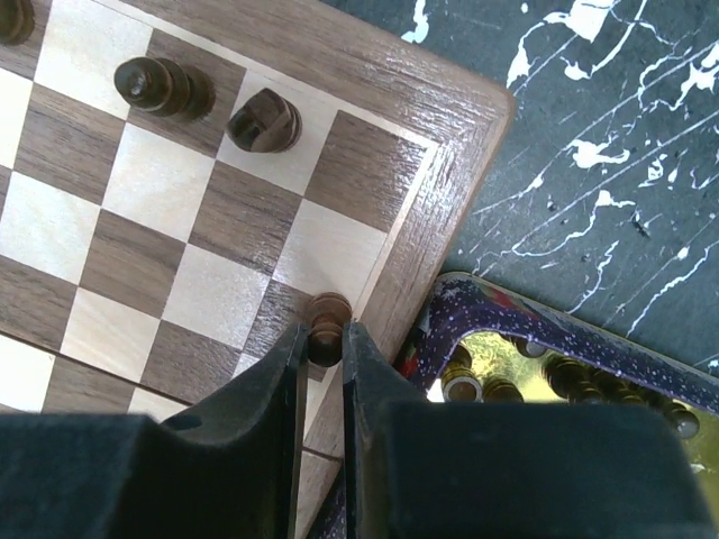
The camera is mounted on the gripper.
Query: Which of the point at (321, 394) and the point at (493, 504) is the camera farther from? Return JSON.
Result: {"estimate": "point at (321, 394)"}
Query: Which of the point at (483, 134) and the point at (667, 409) is the camera farther from? Return JSON.
Result: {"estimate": "point at (667, 409)"}
Query: Measure the point at (483, 134) to the point at (148, 354), straight line. Report lengths in centimeters. Round it. Return JSON.
Result: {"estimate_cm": 14}
Query: how far away is the point at (278, 173) from the camera in this shot
Report lengths in centimeters. Round it. Return JSON.
Result: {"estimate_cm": 16}
Query: Quick one: depth of the point at (396, 241) in centimeters? Round it. Return JSON.
Result: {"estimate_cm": 16}
Query: How far from the camera would you say the point at (148, 354) is in centimeters? Round it. Return JSON.
Result: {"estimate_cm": 17}
